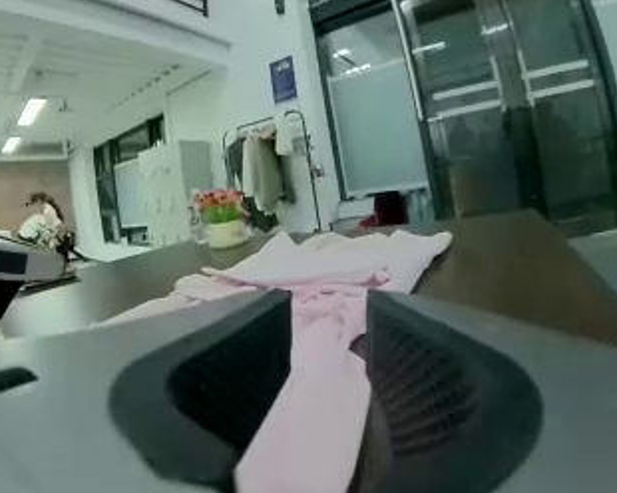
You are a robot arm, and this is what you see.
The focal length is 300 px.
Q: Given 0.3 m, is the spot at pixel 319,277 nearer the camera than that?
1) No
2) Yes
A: 1)
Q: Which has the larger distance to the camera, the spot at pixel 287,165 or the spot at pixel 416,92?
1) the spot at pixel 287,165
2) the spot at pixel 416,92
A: 1)
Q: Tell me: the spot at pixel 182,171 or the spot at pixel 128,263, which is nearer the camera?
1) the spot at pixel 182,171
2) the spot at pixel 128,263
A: 2)
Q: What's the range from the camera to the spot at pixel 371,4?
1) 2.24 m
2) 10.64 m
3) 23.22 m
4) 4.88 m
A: 1)
